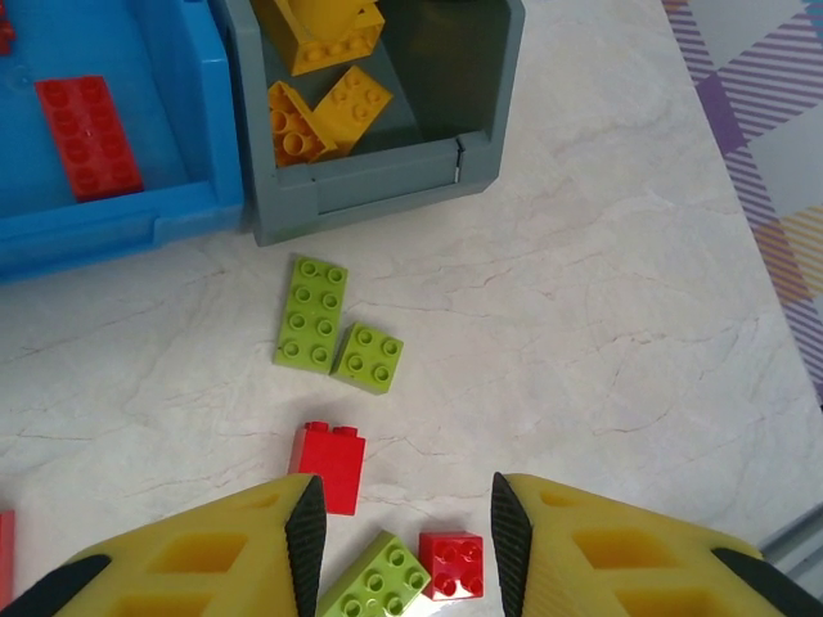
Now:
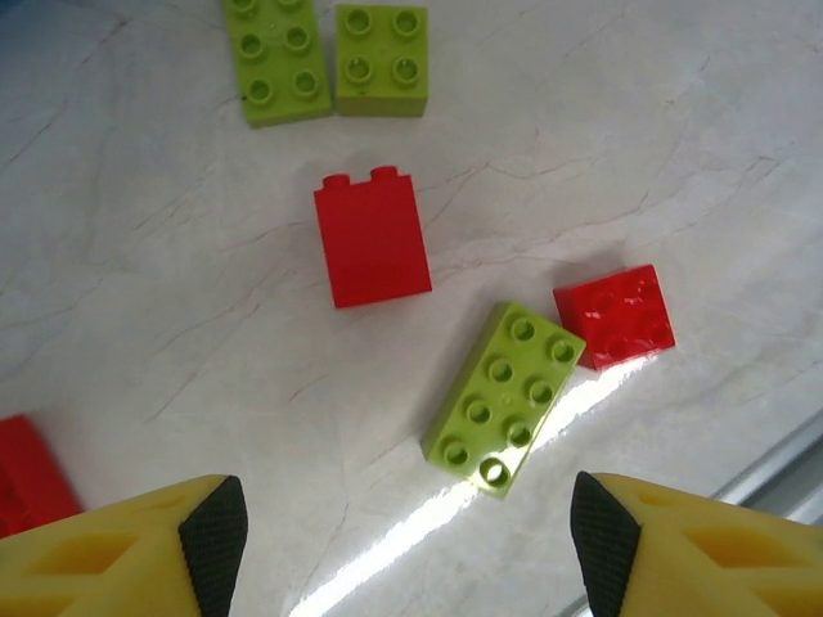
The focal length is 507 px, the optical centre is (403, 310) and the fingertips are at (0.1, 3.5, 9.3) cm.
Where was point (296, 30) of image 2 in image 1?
[327, 323]
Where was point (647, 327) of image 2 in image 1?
[470, 579]
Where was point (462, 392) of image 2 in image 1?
[345, 590]
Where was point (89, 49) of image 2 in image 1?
[193, 278]
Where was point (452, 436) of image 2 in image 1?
out of view
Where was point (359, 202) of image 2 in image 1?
[328, 445]
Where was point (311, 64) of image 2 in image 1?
[328, 345]
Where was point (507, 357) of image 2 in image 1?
[381, 574]
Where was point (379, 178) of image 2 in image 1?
[346, 433]
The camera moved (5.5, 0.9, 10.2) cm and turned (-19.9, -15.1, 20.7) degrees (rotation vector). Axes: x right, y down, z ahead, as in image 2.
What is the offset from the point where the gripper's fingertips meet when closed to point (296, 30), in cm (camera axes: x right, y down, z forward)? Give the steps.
In image 1: (327, 323)
Lens distortion: small
With the camera's turn undone = (327, 323) rotated by (19.9, 15.1, -20.7) degrees = (436, 147)
Parallax in x = 436 − 296 = 140 px
Pixels from centre = 436 − 403 = 33 px
Depth = (focal length × move right − pixels from centre × move ahead) ÷ parallax = (507 × 5.5 − 33 × 10.2) ÷ 140 = (2788.5 − 336.6) ÷ 140 = 2451.9 ÷ 140 = 17.5 cm
Right of the camera ≈ -3.8 cm
Down from the camera ≈ -9.8 cm
Offset = (right, down, depth) − fingertips = (-3.8, -9.8, 17.5) − (0.1, 3.5, 9.3) = (-3.9, -13.3, 8.2) cm
Would the fingertips close on that exact spot? no
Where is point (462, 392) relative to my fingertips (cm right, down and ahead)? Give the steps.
In image 1: (345, 590)
Lens distortion: small
With the camera's turn undone = (345, 590) rotated by (19.9, 15.1, -20.7) degrees = (541, 376)
Parallax in x = 541 − 462 = 79 px
Pixels from centre = 541 − 403 = 138 px
Depth = (focal length × move right − pixels from centre × move ahead) ÷ parallax = (507 × 5.5 − 138 × 10.2) ÷ 79 = (2788.5 − 1407.6) ÷ 79 = 1380.9 ÷ 79 = 17.5 cm
Right of the camera = (x − centre x) × depth ÷ focal length = (462 − 403) × 17.5 ÷ 507 = 2.0 cm
Down from the camera = (y − centre y) × depth ÷ focal length = (392 − 310) × 17.5 ÷ 507 = 2.8 cm
Offset = (right, down, depth) − fingertips = (2.0, 2.8, 17.5) − (0.1, 3.5, 9.3) = (1.9, -0.7, 8.2) cm
Would the fingertips close on that exact spot? no
